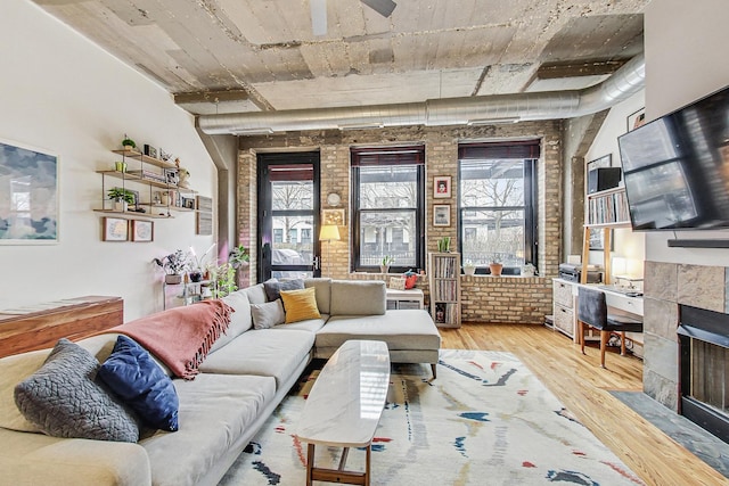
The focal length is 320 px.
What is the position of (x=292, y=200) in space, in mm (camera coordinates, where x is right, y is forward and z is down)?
(-1288, 5617, -750)

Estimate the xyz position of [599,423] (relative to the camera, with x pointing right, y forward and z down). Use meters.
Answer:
(1.63, 2.18, 1.25)

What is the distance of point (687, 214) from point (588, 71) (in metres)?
2.03

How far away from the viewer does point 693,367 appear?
2234 mm

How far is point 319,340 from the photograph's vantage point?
2953 millimetres

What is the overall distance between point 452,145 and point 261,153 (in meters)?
3.28

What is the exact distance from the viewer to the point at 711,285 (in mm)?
2033

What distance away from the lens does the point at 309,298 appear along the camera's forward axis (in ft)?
11.2

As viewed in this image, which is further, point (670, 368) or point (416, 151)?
point (416, 151)

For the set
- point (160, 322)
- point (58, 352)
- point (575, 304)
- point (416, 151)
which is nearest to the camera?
point (58, 352)

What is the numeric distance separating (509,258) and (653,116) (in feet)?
9.61

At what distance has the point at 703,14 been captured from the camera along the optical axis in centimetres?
203

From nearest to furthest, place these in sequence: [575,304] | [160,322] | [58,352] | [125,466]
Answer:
1. [125,466]
2. [58,352]
3. [160,322]
4. [575,304]

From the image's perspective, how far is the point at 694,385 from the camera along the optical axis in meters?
2.23

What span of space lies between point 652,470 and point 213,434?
2.33m

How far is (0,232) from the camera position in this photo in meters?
2.25

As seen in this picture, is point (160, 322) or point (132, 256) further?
point (132, 256)

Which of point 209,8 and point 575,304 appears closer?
point 209,8

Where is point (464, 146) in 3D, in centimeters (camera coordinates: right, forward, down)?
(161, 509, -156)

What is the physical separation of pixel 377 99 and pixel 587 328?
156 inches

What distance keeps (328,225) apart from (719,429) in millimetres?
4438

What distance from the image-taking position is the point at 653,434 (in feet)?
6.79

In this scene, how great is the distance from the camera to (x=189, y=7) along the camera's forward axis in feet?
7.95
